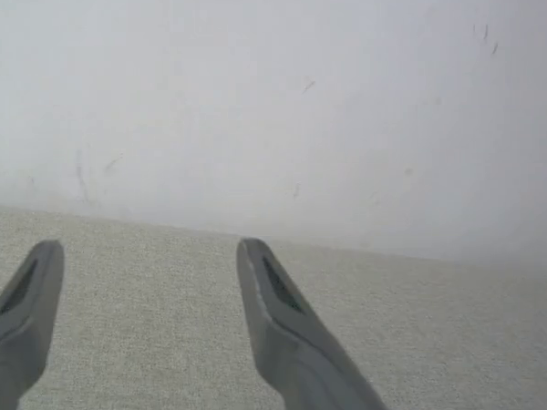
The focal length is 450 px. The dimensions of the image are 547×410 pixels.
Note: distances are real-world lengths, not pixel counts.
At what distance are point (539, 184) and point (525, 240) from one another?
0.091 metres

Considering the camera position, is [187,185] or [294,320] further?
[187,185]

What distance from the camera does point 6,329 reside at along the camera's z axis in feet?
0.226

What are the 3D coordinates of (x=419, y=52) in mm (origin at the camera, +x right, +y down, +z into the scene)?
(149, -160, 509)

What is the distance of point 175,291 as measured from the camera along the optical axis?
340mm

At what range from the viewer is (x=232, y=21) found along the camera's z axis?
44.7 centimetres

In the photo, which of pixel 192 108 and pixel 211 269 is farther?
pixel 192 108

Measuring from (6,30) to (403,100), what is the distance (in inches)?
16.91

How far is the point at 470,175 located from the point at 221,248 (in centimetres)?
35.4

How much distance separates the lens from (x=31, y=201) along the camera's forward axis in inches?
20.24

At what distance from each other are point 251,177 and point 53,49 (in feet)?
0.879

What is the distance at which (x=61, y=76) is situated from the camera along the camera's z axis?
439mm

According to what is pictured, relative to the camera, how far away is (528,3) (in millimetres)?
504

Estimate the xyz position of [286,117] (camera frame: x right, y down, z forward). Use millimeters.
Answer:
(14, -97, 520)

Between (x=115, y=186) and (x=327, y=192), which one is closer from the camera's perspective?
(x=115, y=186)

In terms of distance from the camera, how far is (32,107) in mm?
451

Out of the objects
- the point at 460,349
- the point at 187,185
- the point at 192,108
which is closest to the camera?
the point at 460,349

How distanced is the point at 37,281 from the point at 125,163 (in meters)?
0.453

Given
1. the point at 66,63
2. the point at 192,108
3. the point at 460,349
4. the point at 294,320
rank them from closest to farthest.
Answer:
the point at 294,320
the point at 460,349
the point at 66,63
the point at 192,108

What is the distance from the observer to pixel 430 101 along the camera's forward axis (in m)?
0.545

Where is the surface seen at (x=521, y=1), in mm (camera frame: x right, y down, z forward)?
(243, -204, 501)

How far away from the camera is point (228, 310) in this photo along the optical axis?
1.104 feet

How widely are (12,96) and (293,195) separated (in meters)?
0.350
